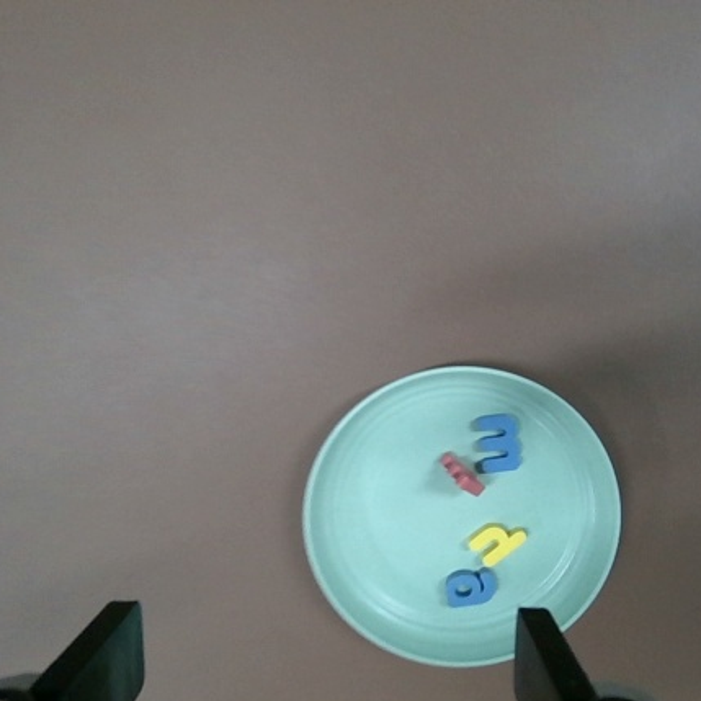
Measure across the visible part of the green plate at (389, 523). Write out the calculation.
Physical size: about 20.1 cm
Edge pixels: (322, 590), (599, 439)
Size in the image = sqrt((599 - 322)^2 + (590 - 439)^2) = 315 px
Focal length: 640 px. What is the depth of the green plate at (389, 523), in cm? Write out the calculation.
Depth = focal length * physical size / size in the image = 640 * 20.1 / 315 = 40.8 cm
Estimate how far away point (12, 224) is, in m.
0.41
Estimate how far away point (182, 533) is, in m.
0.44
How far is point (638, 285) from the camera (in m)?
0.40
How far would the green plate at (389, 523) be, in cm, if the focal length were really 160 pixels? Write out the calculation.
Depth = focal length * physical size / size in the image = 160 * 20.1 / 315 = 10.2 cm
